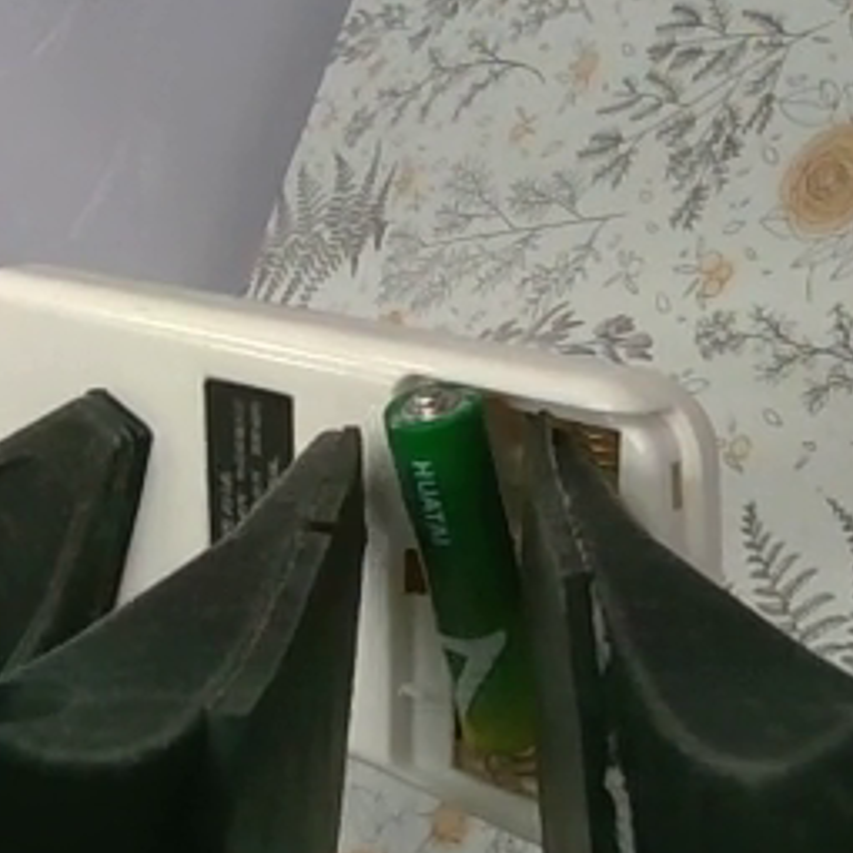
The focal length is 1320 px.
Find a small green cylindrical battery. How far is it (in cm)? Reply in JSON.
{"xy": [436, 423], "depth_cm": 13.7}
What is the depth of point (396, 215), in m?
0.627
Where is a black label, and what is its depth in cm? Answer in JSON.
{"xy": [242, 416], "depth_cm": 16.7}
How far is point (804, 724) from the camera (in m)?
0.072
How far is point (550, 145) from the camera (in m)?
0.552
